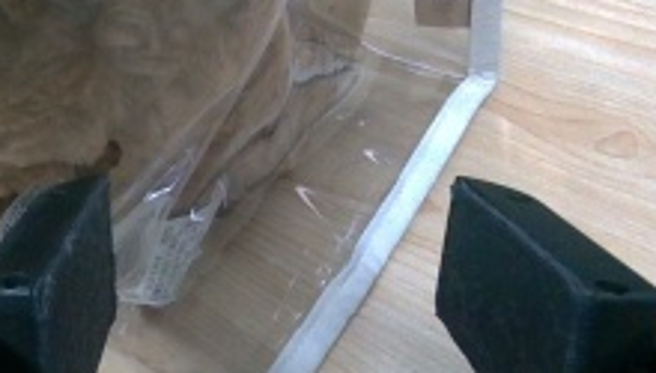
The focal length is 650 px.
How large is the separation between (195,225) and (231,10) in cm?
7.5

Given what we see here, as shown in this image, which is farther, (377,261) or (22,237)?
(377,261)

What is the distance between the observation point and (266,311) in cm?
19.5

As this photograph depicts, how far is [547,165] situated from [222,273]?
4.53 inches

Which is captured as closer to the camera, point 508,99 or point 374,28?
point 508,99

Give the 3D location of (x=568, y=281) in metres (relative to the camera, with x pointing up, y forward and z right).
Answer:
(-0.010, 0.076, 0.026)

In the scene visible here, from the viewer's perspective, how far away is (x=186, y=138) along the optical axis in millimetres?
150

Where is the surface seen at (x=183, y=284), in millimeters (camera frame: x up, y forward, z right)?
(-31, 199, -46)

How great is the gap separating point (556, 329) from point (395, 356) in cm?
11.3

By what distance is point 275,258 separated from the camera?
8.14 inches

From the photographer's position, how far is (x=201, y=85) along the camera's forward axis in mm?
141

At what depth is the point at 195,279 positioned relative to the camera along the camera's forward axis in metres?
0.20

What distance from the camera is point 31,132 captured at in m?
0.12

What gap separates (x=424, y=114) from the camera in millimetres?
248

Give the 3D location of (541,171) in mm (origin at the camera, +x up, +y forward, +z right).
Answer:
(5, 231, 69)

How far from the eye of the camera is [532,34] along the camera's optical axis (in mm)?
279

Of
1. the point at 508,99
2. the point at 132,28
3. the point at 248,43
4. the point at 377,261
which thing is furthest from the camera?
the point at 508,99

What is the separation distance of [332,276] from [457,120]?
0.256 feet

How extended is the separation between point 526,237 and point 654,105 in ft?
0.63

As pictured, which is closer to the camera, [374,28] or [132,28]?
[132,28]

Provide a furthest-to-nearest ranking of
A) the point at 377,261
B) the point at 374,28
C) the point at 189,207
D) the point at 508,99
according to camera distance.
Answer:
the point at 374,28, the point at 508,99, the point at 377,261, the point at 189,207

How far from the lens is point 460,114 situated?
0.801 ft
